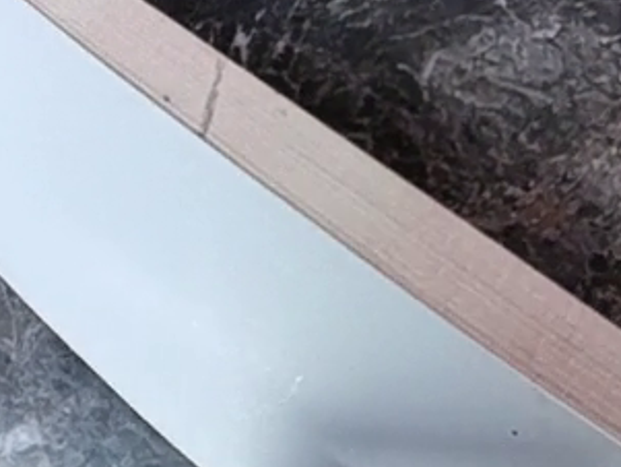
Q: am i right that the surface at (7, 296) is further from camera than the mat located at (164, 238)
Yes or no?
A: Yes
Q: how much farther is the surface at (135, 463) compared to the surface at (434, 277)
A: About 0.029 m
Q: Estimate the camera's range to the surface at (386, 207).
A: About 0.109 m
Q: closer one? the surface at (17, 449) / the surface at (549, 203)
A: The surface at (549, 203)
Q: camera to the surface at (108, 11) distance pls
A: About 0.129 m
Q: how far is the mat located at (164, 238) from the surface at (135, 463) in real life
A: About 0.047 m
